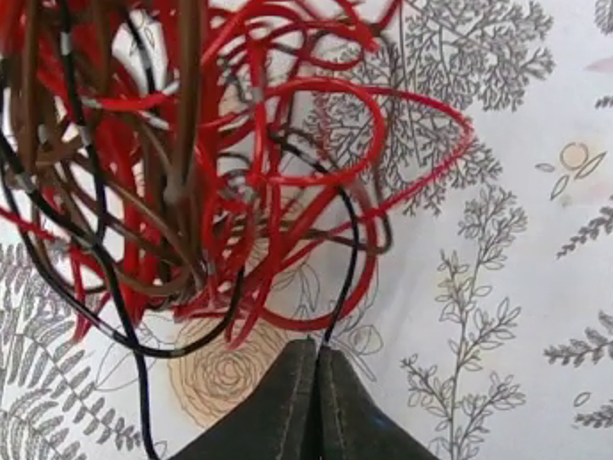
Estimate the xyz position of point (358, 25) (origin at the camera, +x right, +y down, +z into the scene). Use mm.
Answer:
(15, -59, 207)

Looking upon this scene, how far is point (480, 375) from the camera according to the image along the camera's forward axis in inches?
7.66

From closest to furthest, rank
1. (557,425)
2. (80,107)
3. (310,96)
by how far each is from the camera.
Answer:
(80,107) → (557,425) → (310,96)

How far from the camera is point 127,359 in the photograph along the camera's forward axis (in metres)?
0.215

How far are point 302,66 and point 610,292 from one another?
0.357 feet

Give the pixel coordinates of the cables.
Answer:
(196, 112)

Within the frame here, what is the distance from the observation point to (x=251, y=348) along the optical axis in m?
0.207

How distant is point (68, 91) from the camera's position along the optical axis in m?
0.135

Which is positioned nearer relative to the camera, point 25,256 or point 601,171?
point 601,171

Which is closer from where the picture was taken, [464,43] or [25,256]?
[464,43]

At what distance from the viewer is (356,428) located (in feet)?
0.308

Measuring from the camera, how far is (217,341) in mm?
209

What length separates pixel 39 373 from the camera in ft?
0.721

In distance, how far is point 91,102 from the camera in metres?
0.140

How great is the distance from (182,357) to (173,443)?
0.086 feet

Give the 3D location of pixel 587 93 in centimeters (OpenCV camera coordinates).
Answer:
(7.9, -3.8, 19.5)

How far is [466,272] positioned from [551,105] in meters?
0.053
